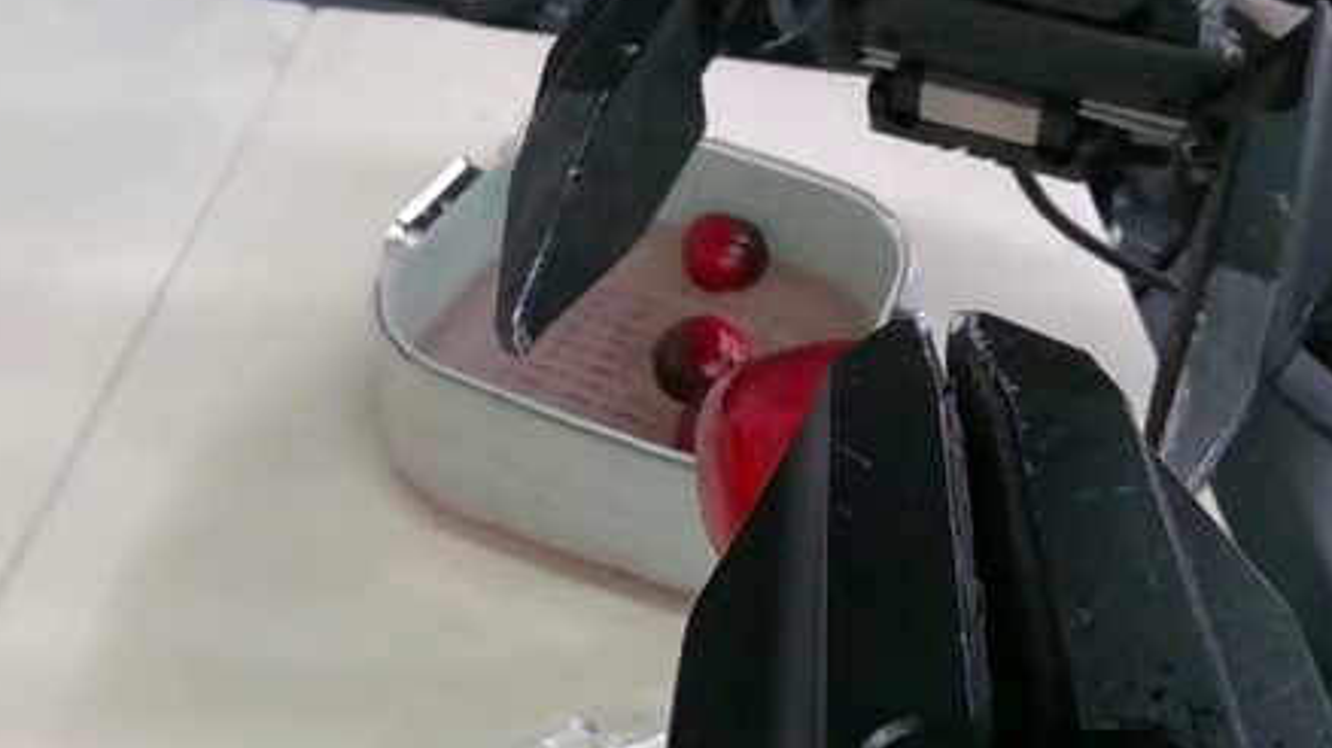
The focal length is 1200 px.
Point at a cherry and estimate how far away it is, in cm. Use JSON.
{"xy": [728, 253], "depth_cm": 42.9}
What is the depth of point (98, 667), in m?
0.318
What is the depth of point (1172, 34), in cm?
15.3
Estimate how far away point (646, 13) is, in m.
0.150
